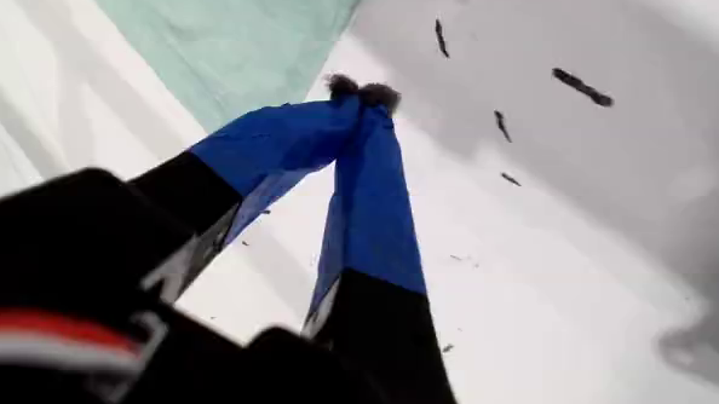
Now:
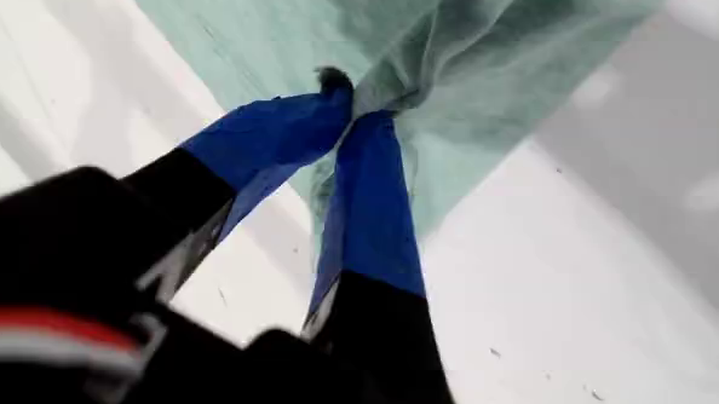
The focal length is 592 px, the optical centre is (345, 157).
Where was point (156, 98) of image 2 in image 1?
[120, 83]
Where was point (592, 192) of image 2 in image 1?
[399, 65]
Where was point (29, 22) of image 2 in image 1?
[40, 42]
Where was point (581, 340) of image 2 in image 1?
[432, 227]
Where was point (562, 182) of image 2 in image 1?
[377, 61]
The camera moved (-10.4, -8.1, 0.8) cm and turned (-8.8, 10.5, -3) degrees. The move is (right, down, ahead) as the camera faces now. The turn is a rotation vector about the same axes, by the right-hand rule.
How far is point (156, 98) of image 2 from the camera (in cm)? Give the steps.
In image 1: (120, 83)
Lens distortion: small
Without the rotation = (120, 83) rotated by (8.8, -10.5, 3) degrees = (-19, -41)
Parallax in x = -19 - 156 = -175 px
Pixels from centre = -19 - 345 = -364 px
Depth = (focal length * move right - pixels from centre * move ahead) / parallax = (592 * (-10.4) - (-364) * 0.8) / (-175) = (-6156.8 - (-291.2)) / (-175) = -5865.6 / (-175) = 33.5 cm
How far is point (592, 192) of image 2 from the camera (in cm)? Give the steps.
In image 1: (399, 65)
Lens distortion: small
Without the rotation = (399, 65) rotated by (8.8, -10.5, 3) degrees = (297, -31)
Parallax in x = 297 - 592 = -295 px
Pixels from centre = 297 - 345 = -48 px
Depth = (focal length * move right - pixels from centre * move ahead) / parallax = (592 * (-10.4) - (-48) * 0.8) / (-295) = (-6156.8 - (-38.4)) / (-295) = -6118.4 / (-295) = 20.7 cm
